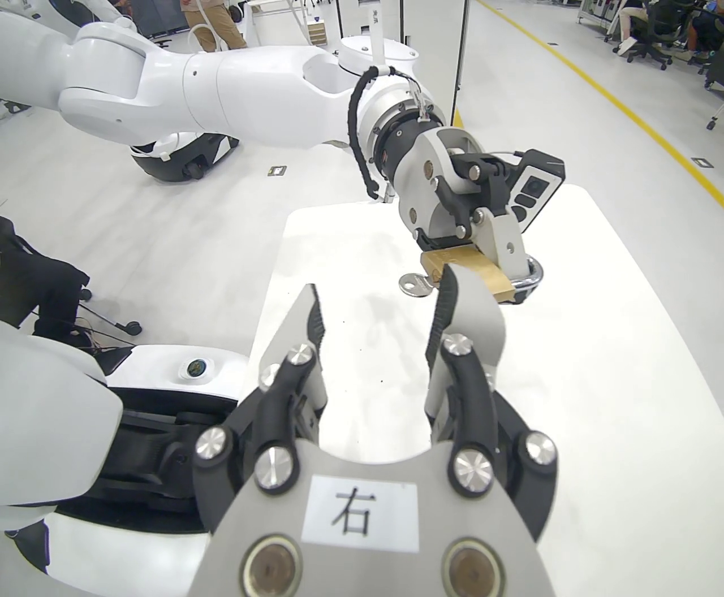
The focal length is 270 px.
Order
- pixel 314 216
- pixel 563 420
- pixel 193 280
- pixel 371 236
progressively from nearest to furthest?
1. pixel 563 420
2. pixel 371 236
3. pixel 314 216
4. pixel 193 280

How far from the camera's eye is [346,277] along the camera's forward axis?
0.46 m

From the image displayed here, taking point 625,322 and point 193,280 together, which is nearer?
point 625,322

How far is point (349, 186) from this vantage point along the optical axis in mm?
1744

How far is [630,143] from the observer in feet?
5.72

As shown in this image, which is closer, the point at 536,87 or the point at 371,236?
the point at 371,236

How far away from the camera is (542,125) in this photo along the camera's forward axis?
199.5 cm

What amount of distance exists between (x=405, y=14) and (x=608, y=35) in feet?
12.34

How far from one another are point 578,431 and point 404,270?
0.30 m

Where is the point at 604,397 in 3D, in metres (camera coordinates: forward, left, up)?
(0.298, -0.277, -0.130)

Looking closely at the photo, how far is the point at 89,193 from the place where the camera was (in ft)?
7.15

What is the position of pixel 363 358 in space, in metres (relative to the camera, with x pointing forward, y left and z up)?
(0.374, 0.004, -0.100)

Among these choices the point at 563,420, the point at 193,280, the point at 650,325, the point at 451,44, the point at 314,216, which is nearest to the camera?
the point at 563,420

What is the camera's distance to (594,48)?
2916 mm

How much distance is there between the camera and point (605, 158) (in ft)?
5.50

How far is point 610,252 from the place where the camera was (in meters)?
0.41

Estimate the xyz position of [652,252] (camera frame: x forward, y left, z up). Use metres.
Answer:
(1.219, -1.385, 0.164)

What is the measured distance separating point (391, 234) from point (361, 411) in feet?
1.01

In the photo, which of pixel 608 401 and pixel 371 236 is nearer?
pixel 608 401

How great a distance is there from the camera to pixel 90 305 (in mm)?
1375

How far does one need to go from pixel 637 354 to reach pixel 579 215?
25.9cm

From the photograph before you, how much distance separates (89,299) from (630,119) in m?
3.96

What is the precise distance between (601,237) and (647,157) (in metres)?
2.06
